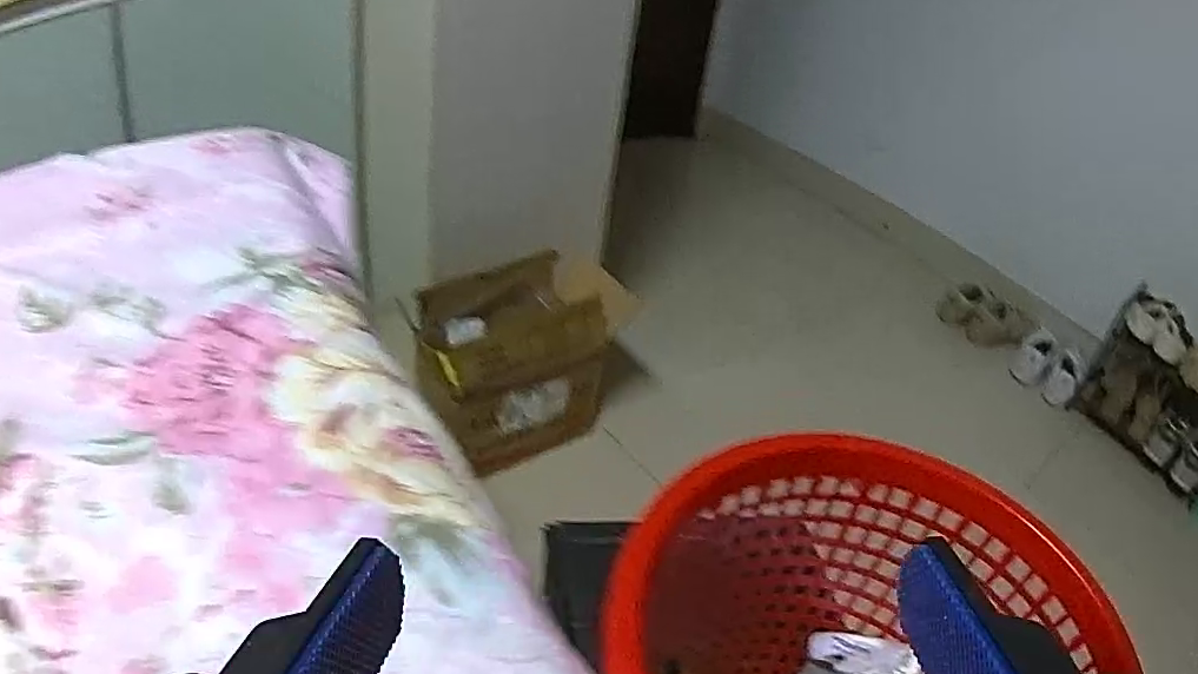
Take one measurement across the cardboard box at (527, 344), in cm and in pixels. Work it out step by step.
Actual size ~ 28.9 cm
Opposite edges: (504, 267), (558, 443)
Size in the image = sqrt((558 - 504)**2 + (443 - 267)**2) = 184 px
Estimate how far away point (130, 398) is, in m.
0.213
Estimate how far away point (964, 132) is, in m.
1.716
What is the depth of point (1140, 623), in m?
1.018
